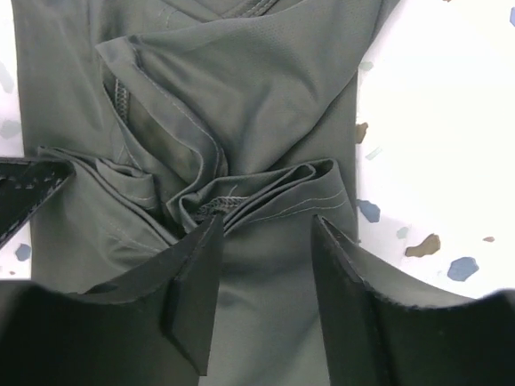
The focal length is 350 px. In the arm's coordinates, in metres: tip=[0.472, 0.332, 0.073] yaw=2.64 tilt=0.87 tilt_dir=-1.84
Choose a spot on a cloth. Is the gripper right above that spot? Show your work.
Cloth: pixel (194, 94)
Spot straight below the gripper: (288, 211)
Offset right in the picture ~ -0.055 m
Offset up in the picture ~ 0.067 m
Picture right, in the arm's axes = (cos(yaw), sin(yaw)) = (cos(2.64), sin(2.64)) = (-0.877, 0.481)
Picture up, in the arm's axes = (-sin(yaw), cos(yaw)) = (-0.481, -0.877)
Move = offset right * picture right + offset up * picture up = -0.055 * (-0.877, 0.481) + 0.067 * (-0.481, -0.877) = (0.016, -0.085) m
New position = tip + move = (0.472, 0.332) + (0.016, -0.085) = (0.488, 0.247) m
Distance to move = sqrt(0.016**2 + (-0.085)**2) = 0.086 m
Lined up (within 0.02 m)? 0.086 >= 0.02, so no
